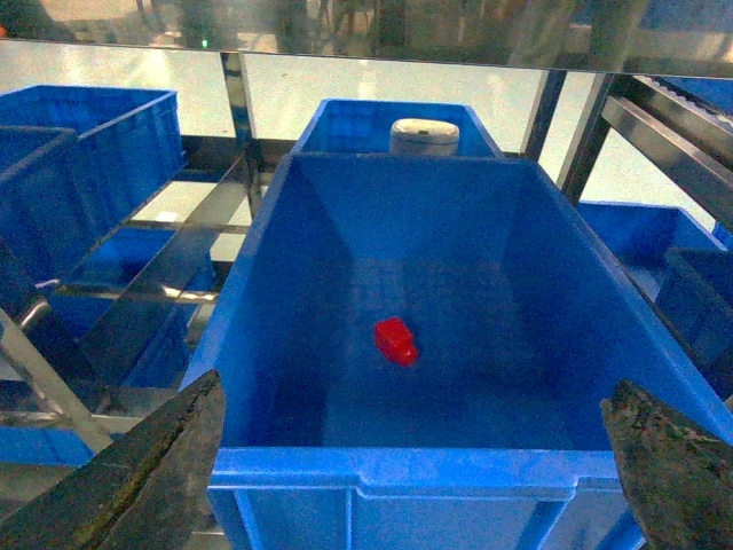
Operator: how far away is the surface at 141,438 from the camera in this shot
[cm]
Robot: 7.6 cm
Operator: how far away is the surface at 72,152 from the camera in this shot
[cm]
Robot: 64.6 cm
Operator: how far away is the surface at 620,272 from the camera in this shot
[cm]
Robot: 41.1 cm
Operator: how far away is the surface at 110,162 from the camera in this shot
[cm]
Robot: 76.2 cm
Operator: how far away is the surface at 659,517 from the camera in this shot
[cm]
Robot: 8.4 cm
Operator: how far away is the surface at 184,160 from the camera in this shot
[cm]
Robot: 105.8 cm
